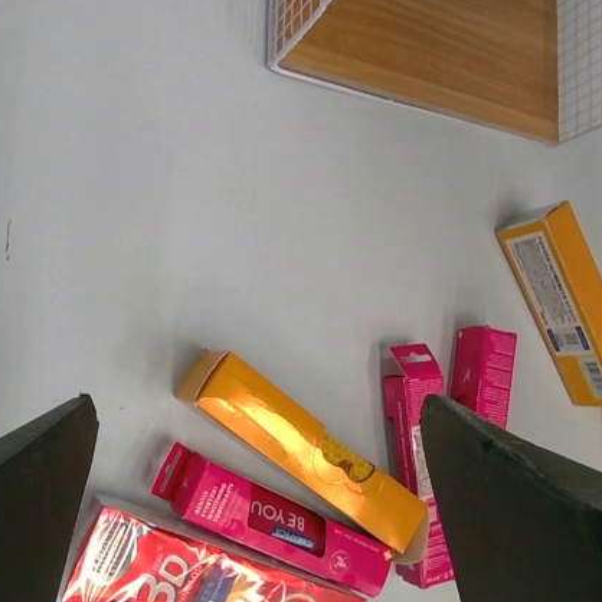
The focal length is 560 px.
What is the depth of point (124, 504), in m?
0.34
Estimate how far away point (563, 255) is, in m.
0.47
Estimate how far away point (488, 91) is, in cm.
49.4
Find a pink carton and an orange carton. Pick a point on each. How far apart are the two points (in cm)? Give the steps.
Pink carton: at (208, 496), depth ≈ 34.8 cm
Orange carton: at (543, 244), depth ≈ 47.0 cm
Gap across the image ≈ 32.3 cm
Depth gap = 47.0 - 34.8 = 12.2 cm
Straight-line distance = sqrt(gap across the image^2 + depth gap^2) = sqrt(32.3^2 + 12.2^2) = 34.5 cm
